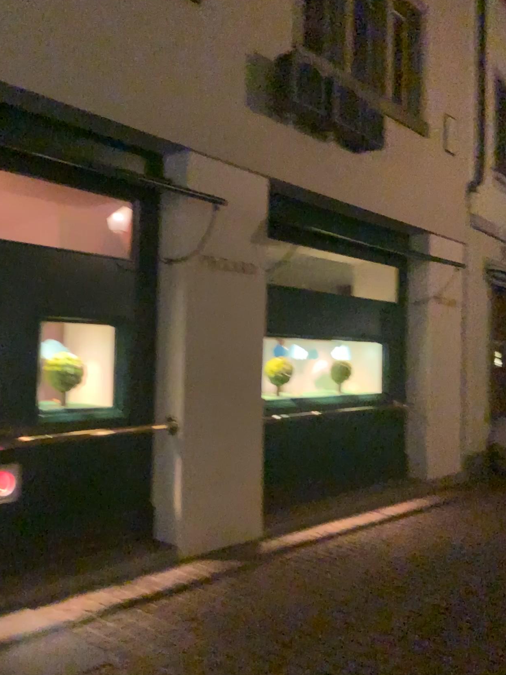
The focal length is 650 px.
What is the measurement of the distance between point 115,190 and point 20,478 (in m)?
2.09

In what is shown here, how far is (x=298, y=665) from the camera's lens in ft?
11.2

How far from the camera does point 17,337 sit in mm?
4244

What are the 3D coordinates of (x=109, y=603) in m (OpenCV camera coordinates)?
(-0.87, 1.61, 3.97)

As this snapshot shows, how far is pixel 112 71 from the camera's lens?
14.4 feet

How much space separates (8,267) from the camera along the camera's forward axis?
13.7ft

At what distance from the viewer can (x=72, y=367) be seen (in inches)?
185

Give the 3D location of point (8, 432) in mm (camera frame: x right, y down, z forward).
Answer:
(-1582, 612, 4196)

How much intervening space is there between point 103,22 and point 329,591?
13.5 feet

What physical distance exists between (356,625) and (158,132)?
11.6 ft

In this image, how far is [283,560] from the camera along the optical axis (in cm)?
500

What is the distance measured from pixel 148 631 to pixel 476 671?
5.77 ft

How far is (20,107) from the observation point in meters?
3.96

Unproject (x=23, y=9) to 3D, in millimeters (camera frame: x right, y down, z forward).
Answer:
(-1380, -1968, 3861)

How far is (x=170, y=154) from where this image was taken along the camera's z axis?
15.4ft

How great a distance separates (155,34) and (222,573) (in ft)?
12.8

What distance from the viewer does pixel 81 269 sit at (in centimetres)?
465
